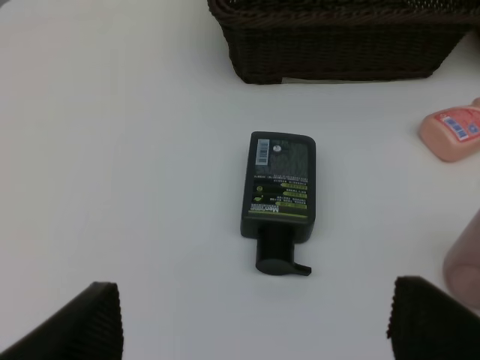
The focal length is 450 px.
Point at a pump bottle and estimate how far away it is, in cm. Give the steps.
Pixel: (279, 186)
Edges: (243, 201), (315, 207)
Apparent size = sqrt((315 - 243)^2 + (207 - 201)^2) = 72 px
Actual size: about 6.3 cm
Distance from the camera = focal length * actual size / apparent size = 450 * 6.3 / 72 = 39.4 cm
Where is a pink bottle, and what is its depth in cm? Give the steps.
Pixel: (452, 132)
Edges: (447, 108), (455, 160)
Apparent size = sqrt((455 - 447)^2 + (160 - 108)^2) = 53 px
Actual size: about 5.4 cm
Distance from the camera = focal length * actual size / apparent size = 450 * 5.4 / 53 = 45.8 cm
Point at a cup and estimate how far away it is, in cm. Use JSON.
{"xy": [464, 259], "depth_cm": 36.0}
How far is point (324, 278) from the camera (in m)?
0.39
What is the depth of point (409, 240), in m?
0.42
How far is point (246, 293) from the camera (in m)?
0.38
